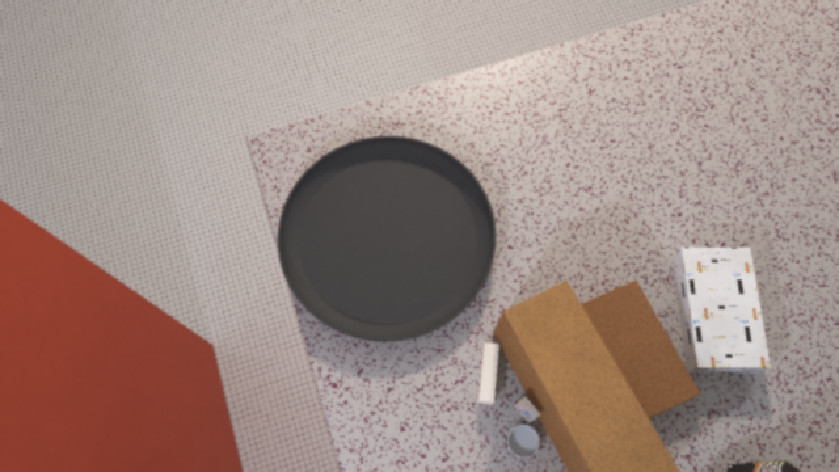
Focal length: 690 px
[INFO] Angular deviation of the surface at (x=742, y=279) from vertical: 90 deg
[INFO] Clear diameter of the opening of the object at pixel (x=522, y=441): 3 cm
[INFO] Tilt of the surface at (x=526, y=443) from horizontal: 1 deg
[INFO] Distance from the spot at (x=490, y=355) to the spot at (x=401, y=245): 17 cm
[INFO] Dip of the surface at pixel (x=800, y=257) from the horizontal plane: 0 deg
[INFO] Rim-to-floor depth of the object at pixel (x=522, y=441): 1 cm
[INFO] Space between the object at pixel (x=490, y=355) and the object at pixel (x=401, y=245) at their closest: 4 cm
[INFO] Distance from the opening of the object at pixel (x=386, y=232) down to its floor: 2 cm
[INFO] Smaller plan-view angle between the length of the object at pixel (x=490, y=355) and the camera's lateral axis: 83 deg
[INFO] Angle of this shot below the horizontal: 70 deg
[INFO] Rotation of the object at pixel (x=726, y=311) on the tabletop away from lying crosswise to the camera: 90 deg
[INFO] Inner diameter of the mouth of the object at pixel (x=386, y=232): 25 cm
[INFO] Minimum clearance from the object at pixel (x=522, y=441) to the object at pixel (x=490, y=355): 3 cm
